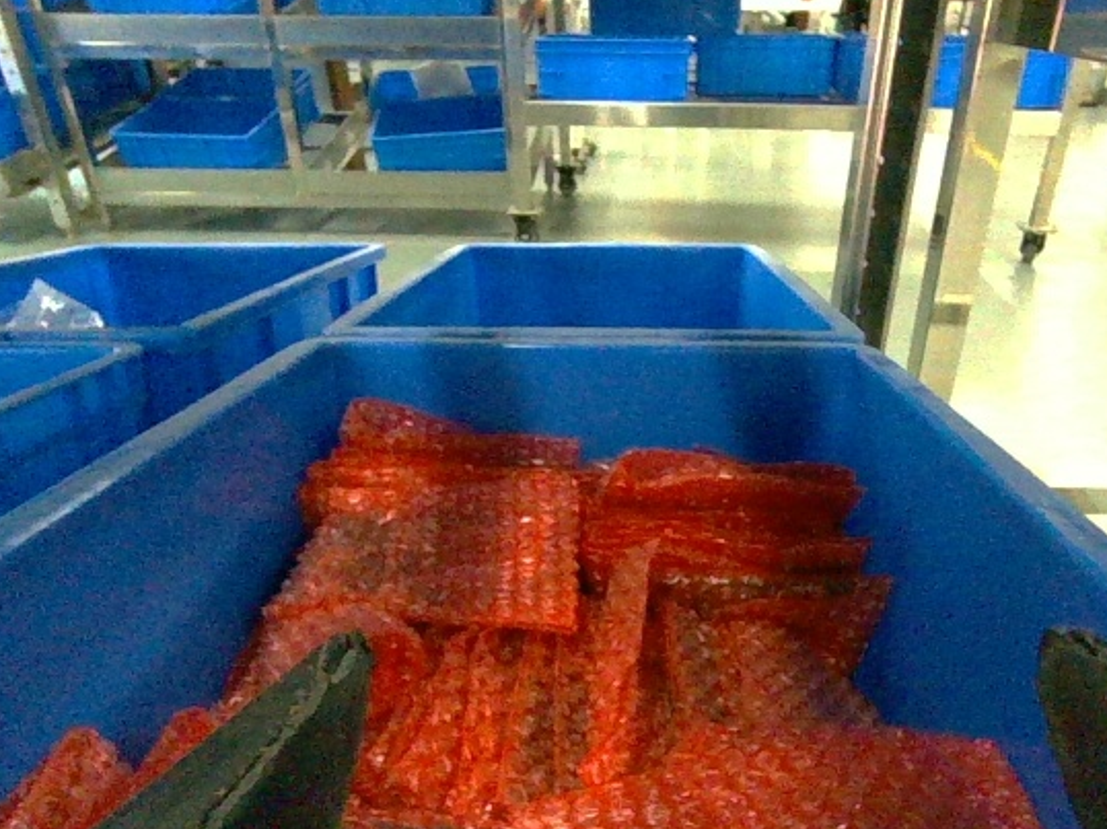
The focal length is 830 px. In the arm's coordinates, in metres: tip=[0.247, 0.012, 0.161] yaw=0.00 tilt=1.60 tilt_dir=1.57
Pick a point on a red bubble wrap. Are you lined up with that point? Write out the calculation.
Red bubble wrap: at (68, 793)
Going straight down, the gripper lands: below the image
Error right in the image ≈ -0.170 m
Error up in the image ≈ 0.086 m
Image right, in the arm's axes = (cos(yaw), sin(yaw)) = (cos(0.00), sin(0.00)) = (1.000, 0.000)
Image up, in the arm's axes = (-sin(yaw), cos(yaw)) = (0.000, 1.000)
Move = error right × image right + error up × image up = -0.170 × (1.000, 0.000) + 0.086 × (0.000, 1.000) = (-0.170, 0.086) m
Target = tip + move = (0.247, 0.012) + (-0.170, 0.086) = (0.077, 0.098) m
Distance to move = √((-0.170)² + 0.086²) = 0.191 m
Lined up (within 0.02 m)? 0.191 ≥ 0.02, so no
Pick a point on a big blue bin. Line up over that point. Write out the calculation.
Big blue bin: at (992, 546)
Going straight down, the gripper lands: below the image
Error right in the image ≈ 0.124 m
Error up in the image ≈ 0.180 m
Image right, in the arm's axes = (cos(yaw), sin(yaw)) = (cos(0.00), sin(0.00)) = (1.000, 0.000)
Image up, in the arm's axes = (-sin(yaw), cos(yaw)) = (0.000, 1.000)
Move = error right × image right + error up × image up = 0.124 × (1.000, 0.000) + 0.180 × (0.000, 1.000) = (0.124, 0.180) m
Target = tip + move = (0.247, 0.012) + (0.124, 0.180) = (0.371, 0.192) m
Distance to move = √(0.124² + 0.180²) = 0.219 m
Lined up to begin with (within 0.02 m)? 0.219 ≥ 0.02, so no
